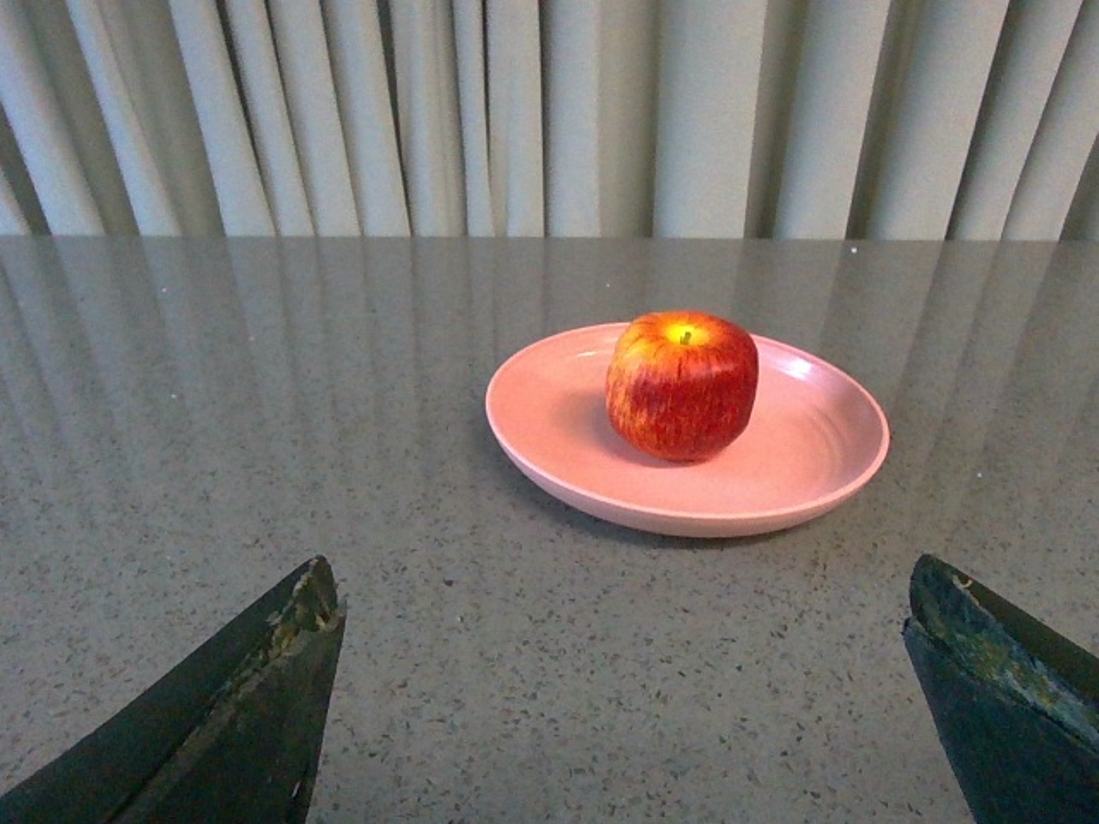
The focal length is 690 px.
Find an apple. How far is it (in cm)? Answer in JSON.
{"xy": [680, 385], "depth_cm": 29.5}
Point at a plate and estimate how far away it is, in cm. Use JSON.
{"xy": [809, 466], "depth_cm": 32.9}
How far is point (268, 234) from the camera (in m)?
0.721
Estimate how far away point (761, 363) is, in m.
0.401
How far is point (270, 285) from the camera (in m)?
0.584
